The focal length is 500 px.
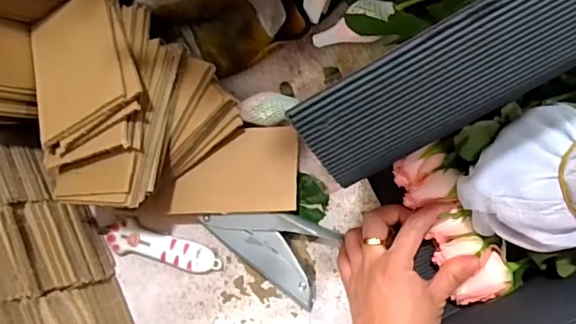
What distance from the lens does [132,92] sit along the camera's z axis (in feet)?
1.359

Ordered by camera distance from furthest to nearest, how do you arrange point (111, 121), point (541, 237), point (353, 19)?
point (111, 121), point (353, 19), point (541, 237)

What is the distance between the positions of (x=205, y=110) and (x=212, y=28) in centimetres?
9.5

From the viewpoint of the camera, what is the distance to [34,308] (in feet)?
1.423

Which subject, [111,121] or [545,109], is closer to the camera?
[545,109]

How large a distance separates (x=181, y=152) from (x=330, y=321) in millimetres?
209

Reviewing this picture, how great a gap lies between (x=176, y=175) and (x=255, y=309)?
0.149 meters

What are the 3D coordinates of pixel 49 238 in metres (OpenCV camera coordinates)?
(-0.208, 0.068, 0.484)

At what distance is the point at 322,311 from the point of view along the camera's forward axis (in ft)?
1.559

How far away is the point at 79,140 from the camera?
17.06 inches

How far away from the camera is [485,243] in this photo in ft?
1.276

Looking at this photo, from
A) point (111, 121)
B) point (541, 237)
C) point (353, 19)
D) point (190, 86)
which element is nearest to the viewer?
point (541, 237)

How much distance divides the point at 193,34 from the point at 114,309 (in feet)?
0.905

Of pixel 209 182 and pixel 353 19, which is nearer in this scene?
pixel 353 19

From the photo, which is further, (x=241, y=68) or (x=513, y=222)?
(x=241, y=68)

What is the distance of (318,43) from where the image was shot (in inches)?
18.24

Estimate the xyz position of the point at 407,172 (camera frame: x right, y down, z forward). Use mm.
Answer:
(100, 9, 404)

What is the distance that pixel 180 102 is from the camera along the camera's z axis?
0.469m

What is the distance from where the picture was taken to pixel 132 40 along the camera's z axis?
0.461 metres

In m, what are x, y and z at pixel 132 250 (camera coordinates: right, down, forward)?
(-0.148, 0.086, 0.519)

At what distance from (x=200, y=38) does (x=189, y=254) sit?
21.2 cm

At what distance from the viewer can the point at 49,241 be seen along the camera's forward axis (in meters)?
0.483

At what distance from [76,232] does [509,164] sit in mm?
400
